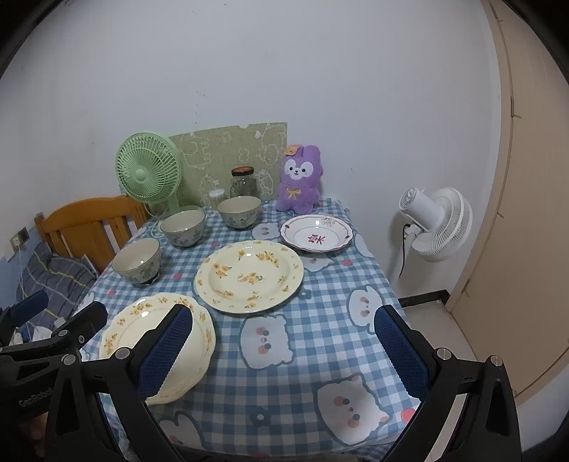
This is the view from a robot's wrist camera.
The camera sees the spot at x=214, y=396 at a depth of 231 mm.
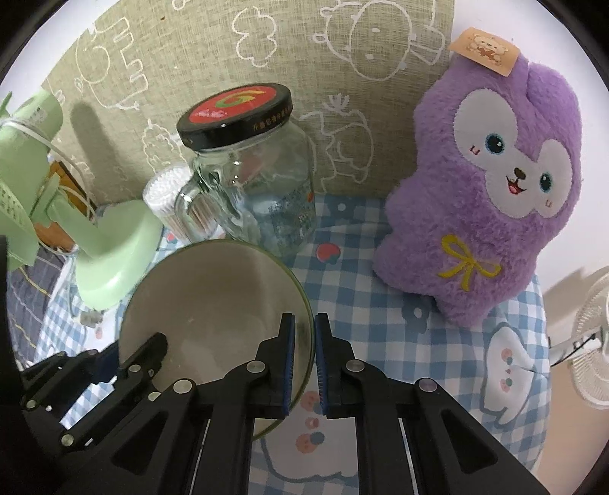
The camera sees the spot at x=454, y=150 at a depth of 100 mm.
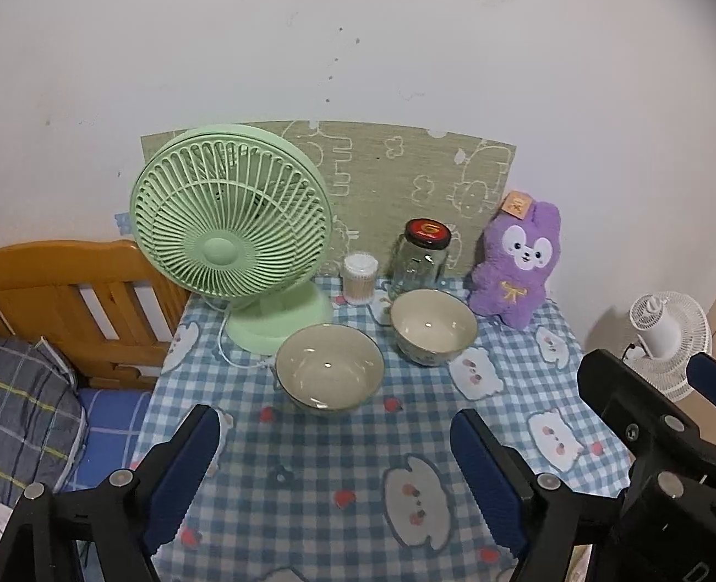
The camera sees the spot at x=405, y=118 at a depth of 445 mm.
